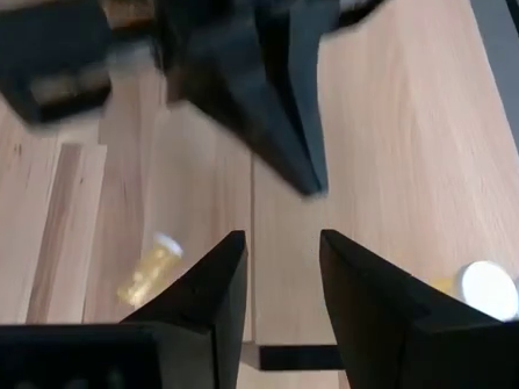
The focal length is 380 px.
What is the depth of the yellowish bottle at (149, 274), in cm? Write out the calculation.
Real span ≈ 6.6 cm
Endpoints: (130, 305), (172, 239)
Span in the image = sqrt((172 - 130)^2 + (305 - 239)^2) = 78 px
Depth = focal length * real span / span in the image = 380 * 6.6 / 78 = 32.2 cm
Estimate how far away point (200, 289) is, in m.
0.069
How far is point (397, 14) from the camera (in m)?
0.305
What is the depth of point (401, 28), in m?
0.299
